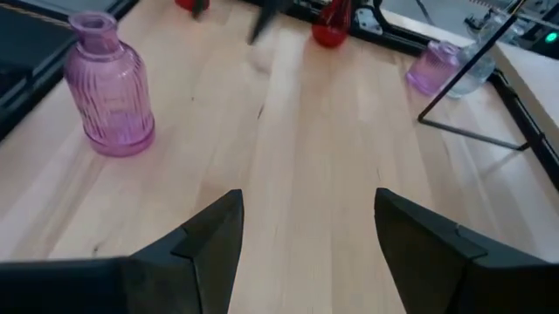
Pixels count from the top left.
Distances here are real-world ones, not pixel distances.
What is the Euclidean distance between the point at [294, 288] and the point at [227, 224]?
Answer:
200 millimetres.
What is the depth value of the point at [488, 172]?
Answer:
425 millimetres.
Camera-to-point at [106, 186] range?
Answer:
262 millimetres.
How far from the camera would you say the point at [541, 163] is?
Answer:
475 millimetres.
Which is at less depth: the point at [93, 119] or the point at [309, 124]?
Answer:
The point at [93, 119].
